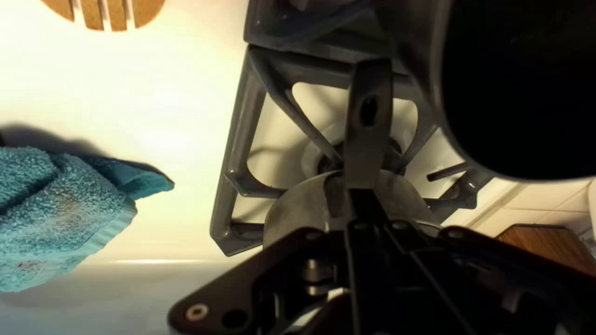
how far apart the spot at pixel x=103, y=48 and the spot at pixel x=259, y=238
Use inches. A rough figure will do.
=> 9 in
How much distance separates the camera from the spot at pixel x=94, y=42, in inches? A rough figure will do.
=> 7 in
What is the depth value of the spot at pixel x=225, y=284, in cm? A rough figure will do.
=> 10 cm
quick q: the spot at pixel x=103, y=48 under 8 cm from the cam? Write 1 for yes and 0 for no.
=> 0
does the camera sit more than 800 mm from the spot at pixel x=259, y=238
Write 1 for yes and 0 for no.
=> 0
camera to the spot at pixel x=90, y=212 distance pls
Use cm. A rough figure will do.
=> 23 cm
